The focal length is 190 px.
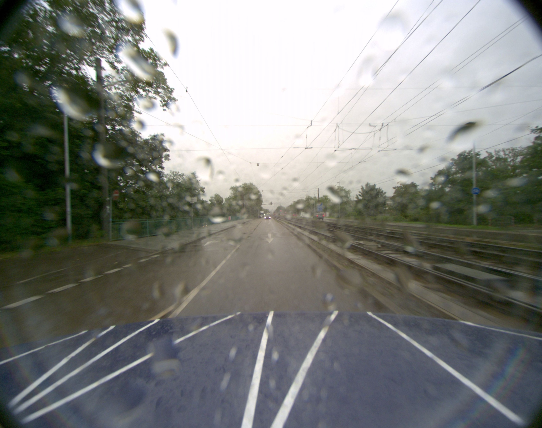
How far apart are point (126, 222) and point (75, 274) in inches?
261

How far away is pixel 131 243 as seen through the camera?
11555mm

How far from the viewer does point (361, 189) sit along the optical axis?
33.0 meters

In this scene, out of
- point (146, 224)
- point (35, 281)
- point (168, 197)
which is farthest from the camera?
point (168, 197)

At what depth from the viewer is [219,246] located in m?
10.3

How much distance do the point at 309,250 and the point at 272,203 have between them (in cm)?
6759

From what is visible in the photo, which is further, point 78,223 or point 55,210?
point 78,223

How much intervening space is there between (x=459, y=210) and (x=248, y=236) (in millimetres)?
26802

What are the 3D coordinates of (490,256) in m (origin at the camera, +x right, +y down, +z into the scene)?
(7.65, 1.43, 6.66)

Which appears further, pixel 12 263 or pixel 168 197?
pixel 168 197

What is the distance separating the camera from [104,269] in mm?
6835

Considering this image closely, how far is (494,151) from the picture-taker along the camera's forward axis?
117 feet

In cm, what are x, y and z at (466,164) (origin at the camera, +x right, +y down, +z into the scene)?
(2483, -660, 2428)

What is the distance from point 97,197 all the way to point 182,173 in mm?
11859

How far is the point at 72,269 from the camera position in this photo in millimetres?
6775

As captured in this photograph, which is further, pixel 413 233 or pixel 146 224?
pixel 146 224

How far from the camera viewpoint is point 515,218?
17491 mm

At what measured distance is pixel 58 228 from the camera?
10680 millimetres

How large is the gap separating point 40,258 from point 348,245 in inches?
544

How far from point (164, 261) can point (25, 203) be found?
24.5ft

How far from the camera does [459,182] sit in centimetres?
2365

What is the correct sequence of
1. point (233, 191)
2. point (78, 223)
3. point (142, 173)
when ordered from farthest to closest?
1. point (233, 191)
2. point (142, 173)
3. point (78, 223)

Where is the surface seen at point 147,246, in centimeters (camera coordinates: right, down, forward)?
(-692, 170, 1057)
